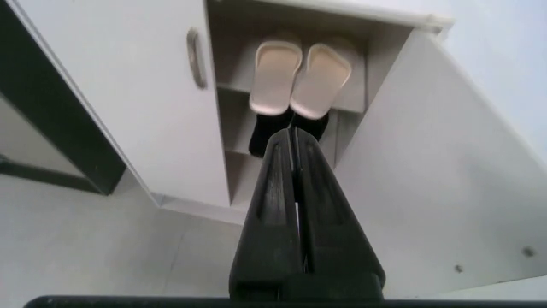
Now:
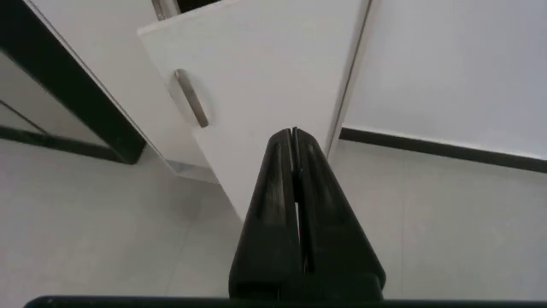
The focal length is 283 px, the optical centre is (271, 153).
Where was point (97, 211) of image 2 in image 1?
[65, 249]
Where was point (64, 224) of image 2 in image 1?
[21, 265]
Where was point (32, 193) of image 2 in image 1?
out of view
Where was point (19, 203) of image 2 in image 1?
out of view
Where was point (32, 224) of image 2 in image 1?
out of view
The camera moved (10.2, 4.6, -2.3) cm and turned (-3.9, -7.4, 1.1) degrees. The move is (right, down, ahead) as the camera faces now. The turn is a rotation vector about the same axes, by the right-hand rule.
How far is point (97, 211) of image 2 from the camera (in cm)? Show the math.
In image 1: (65, 249)
Lens distortion: small
With the camera's turn undone = (65, 249) rotated by (3.9, 7.4, -1.1) degrees = (121, 225)
Parallax in x = 121 - 97 = 24 px
Pixels from centre = 121 - 271 = -150 px
Depth = (focal length * move right - pixels from centre * move ahead) / parallax = (283 * 10.2 - (-150) * (-2.3)) / 24 = (2886.6 - 345) / 24 = 2541.6 / 24 = 105.9 cm
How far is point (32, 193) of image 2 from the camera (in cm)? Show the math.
In image 1: out of view, so can't triangulate
Depth by eye: about 113.3 cm
